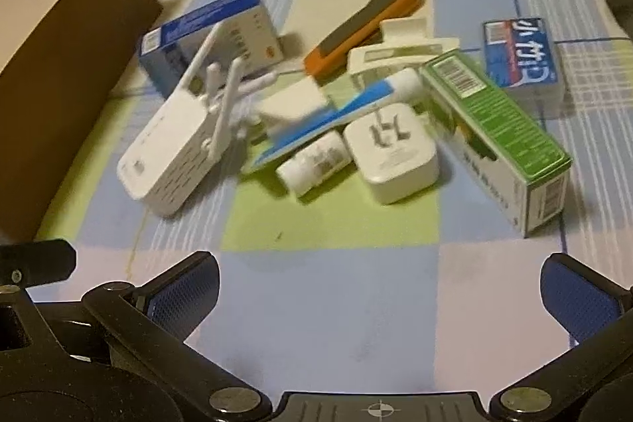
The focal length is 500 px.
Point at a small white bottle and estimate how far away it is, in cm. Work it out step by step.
Position in the image: (316, 162)
Endpoints: (285, 184), (344, 143)
Size in pixels = √((344 − 285)² + (184 − 143)²) = 72 px
Actual size ≈ 4.7 cm
Distance = focal length × actual size / size in pixels = 500 × 4.7 / 72 = 32.6 cm
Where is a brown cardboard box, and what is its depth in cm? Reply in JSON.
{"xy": [10, 99], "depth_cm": 33.6}
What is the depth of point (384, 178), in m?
0.30
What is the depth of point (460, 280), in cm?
27.2
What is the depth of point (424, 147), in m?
0.31
